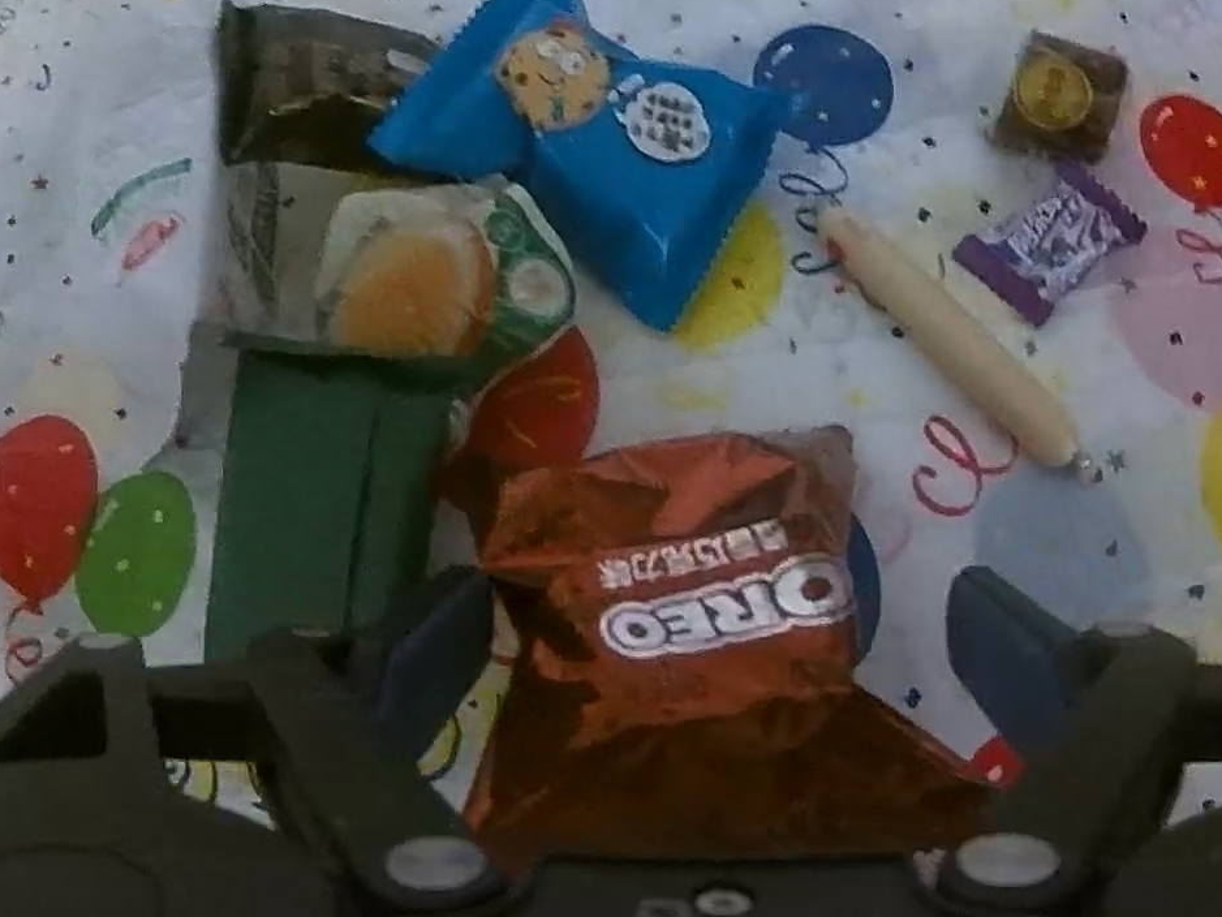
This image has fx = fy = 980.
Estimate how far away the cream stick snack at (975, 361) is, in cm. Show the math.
Actual size ≈ 8.5 cm
Opposite edges: (822, 209), (1087, 473)
Apparent size = sqrt((1087 - 822)^2 + (473 - 209)^2) = 374 px
Distance = focal length * actual size / apparent size = 980 * 8.5 / 374 = 22.3 cm
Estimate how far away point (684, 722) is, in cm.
12.5
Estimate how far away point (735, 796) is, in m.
0.124
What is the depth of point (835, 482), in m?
0.160
